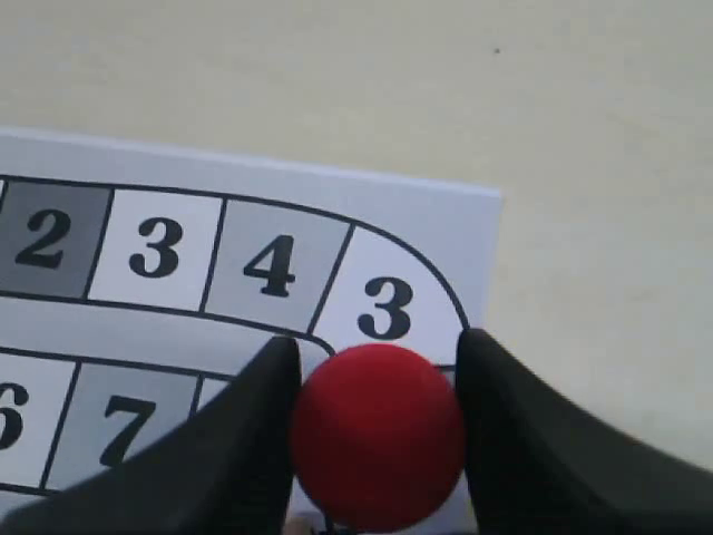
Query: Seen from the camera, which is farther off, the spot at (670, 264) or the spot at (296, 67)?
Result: The spot at (296, 67).
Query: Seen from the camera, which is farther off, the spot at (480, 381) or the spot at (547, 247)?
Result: The spot at (547, 247).
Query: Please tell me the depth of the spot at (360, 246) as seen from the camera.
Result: 8.0 inches.
